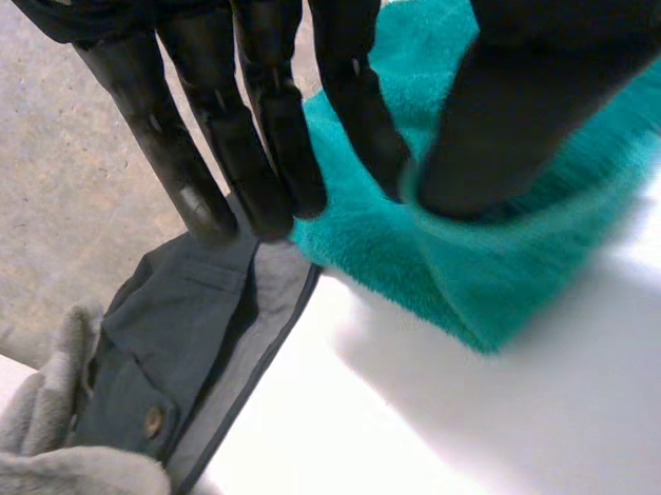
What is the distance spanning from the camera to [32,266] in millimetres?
573

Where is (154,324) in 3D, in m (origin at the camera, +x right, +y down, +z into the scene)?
(-0.130, 0.057, 0.305)

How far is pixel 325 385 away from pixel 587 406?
10.8 cm

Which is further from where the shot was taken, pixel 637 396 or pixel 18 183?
pixel 18 183

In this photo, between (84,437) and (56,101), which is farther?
(56,101)

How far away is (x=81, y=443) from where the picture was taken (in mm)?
300

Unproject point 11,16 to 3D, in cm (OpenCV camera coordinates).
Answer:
(-39.6, -28.7, 51.2)

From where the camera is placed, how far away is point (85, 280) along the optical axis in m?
0.602

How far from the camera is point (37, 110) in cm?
54.0

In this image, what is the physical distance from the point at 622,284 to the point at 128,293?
0.378 m

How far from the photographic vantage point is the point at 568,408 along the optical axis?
0.111 meters

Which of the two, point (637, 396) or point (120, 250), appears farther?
point (120, 250)

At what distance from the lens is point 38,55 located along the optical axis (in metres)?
0.529

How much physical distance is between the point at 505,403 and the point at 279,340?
0.141 metres

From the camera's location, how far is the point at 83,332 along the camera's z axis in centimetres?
40.9

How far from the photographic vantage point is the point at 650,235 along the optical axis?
0.122m

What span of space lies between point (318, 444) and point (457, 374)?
0.066 meters
